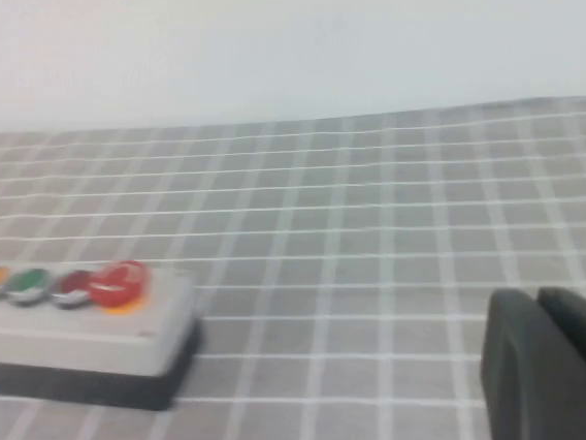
<question>Estimate how far from the lens the box at (83, 340) is. (Unit: inches) Tell me briefly.</question>
<answer>Roughly 14.7 inches.</answer>
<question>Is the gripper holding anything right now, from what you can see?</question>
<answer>Nothing visible in it</answer>
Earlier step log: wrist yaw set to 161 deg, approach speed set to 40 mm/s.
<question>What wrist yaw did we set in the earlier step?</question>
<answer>The wrist yaw was set to 161 deg.</answer>
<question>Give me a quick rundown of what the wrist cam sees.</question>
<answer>A pale box-shaped unit with a dark base sits at the left, with a row of round coloured buttons or knobs on top, including a bulky red one. The rest is mostly a grey surface with a lighter grid pattern and a plain pale background behind it. A dark shape, likely part of the gripper, pokes in at the lower right.</answer>
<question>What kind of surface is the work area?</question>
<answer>It's a grey surface with a grid of lighter lines, like tiles.</answer>
<question>Need to know the nearer one: pixel (347, 178) or pixel (449, 285). Tell me briefly.</question>
<answer>Looks like pixel (449, 285).</answer>
<question>Say the depth of pixel (368, 203). (Unit: inches) Tell me briefly.</question>
<answer>Depth: 21.3 inches.</answer>
